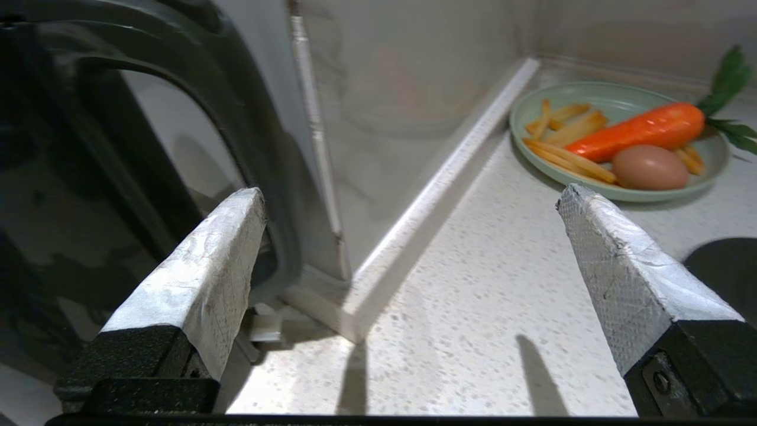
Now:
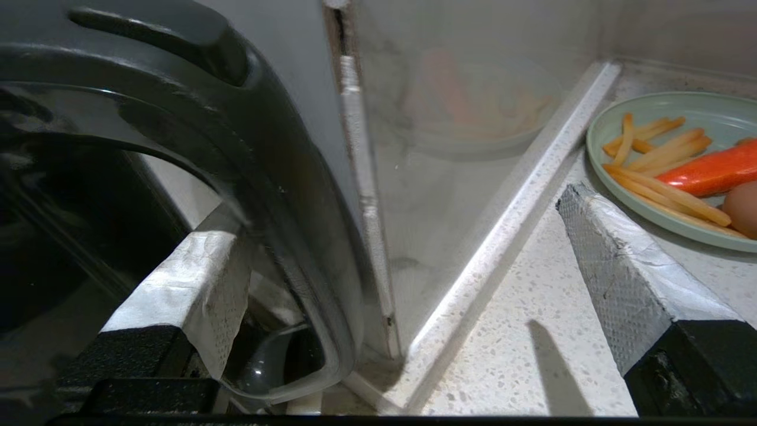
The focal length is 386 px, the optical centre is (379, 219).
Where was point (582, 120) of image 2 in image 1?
[505, 102]
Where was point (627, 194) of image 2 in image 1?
[539, 160]
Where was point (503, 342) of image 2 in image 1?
[438, 276]
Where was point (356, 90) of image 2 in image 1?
[304, 40]
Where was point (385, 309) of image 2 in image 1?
[333, 226]
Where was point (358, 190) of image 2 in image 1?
[307, 116]
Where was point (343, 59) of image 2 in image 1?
[294, 18]
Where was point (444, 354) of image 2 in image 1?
[387, 278]
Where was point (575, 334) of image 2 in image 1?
[495, 267]
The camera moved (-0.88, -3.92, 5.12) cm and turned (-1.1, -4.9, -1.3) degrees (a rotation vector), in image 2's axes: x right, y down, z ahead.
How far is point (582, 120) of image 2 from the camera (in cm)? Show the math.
Match in image 1: (505, 102)
Lens distortion: small
Without the rotation = (505, 102) rotated by (1.1, 4.9, 1.3) degrees = (546, 93)
Disparity in x = 546 − 582 = -36 px
Pixels from centre = 546 − 379 = 167 px
Depth = (focal length × move right − pixels from centre × move ahead) ÷ disparity = (386 × (-0.88) − 167 × 5.12) ÷ (-36) = (-339.68 − 855.04) ÷ (-36) = -1194.72 ÷ (-36) = 33.2 cm
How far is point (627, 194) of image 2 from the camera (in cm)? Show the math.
Match in image 1: (539, 160)
Lens distortion: small
Without the rotation = (539, 160) rotated by (1.1, 4.9, 1.3) degrees = (581, 154)
Disparity in x = 581 − 627 = -46 px
Pixels from centre = 581 − 379 = 202 px
Depth = (focal length × move right − pixels from centre × move ahead) ÷ disparity = (386 × (-0.88) − 202 × 5.12) ÷ (-46) = (-339.68 − 1034.24) ÷ (-46) = -1373.92 ÷ (-46) = 29.9 cm
